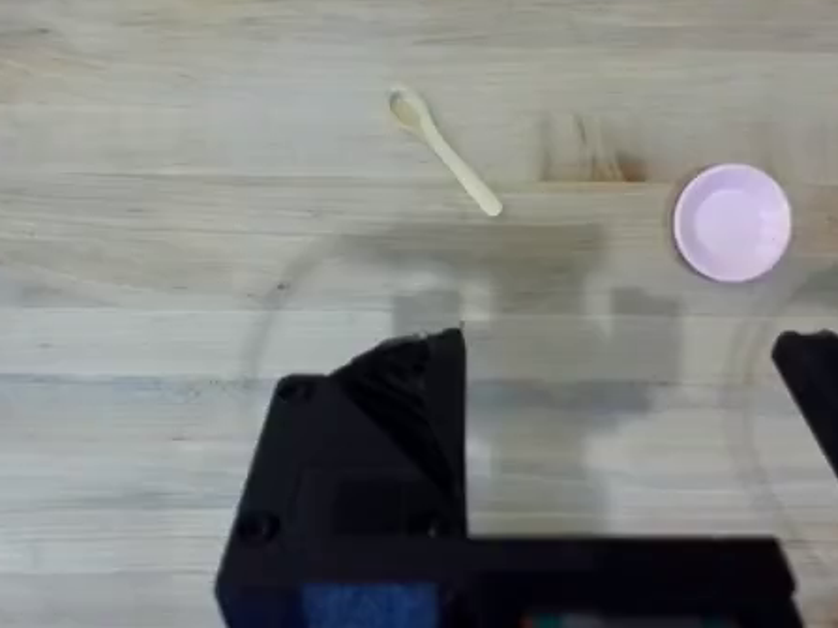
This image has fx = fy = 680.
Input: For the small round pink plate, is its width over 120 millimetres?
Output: No.
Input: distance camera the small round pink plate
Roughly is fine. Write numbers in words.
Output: Four hundred sixty-three millimetres.
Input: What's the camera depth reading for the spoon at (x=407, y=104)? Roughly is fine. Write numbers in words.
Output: Four hundred sixty-two millimetres.
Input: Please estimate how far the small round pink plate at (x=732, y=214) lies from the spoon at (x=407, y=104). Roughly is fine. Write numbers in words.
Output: Two hundred thirty-two millimetres.
